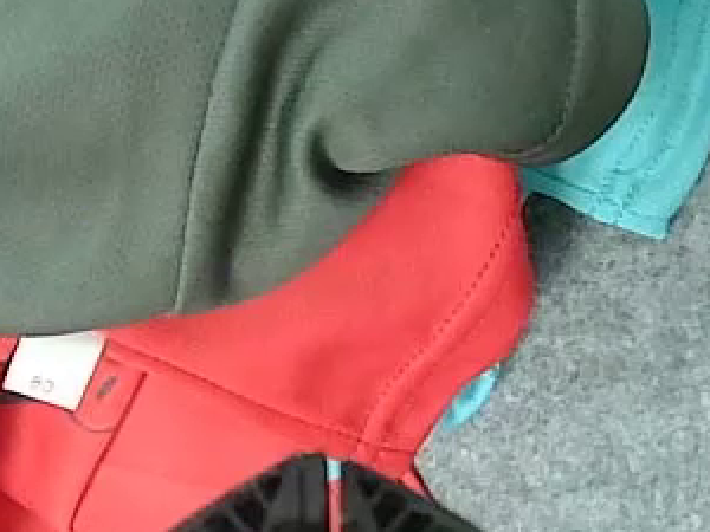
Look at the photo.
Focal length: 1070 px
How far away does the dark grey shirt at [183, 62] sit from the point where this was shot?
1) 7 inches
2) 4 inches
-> 1) 7 inches
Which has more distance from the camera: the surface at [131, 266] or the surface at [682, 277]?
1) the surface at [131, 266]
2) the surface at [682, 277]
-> 2) the surface at [682, 277]
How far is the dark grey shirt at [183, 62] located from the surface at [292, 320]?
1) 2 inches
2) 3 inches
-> 1) 2 inches
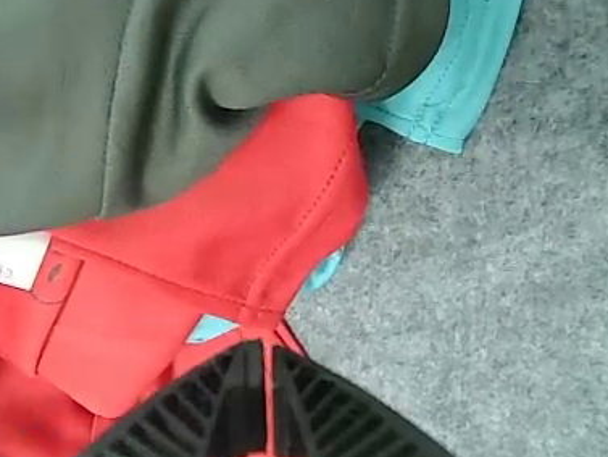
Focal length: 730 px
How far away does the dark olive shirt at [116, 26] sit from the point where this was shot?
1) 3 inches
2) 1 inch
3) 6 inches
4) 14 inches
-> 3) 6 inches
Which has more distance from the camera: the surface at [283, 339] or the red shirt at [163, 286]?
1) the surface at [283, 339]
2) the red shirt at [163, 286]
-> 1) the surface at [283, 339]
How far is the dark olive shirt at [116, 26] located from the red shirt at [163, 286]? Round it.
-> 3 inches
